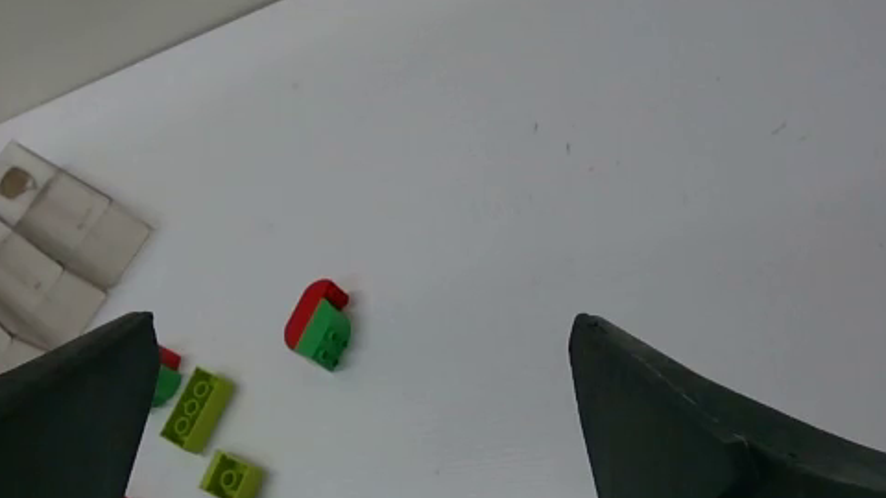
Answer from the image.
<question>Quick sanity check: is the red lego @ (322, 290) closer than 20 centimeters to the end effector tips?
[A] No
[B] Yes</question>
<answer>[A] No</answer>
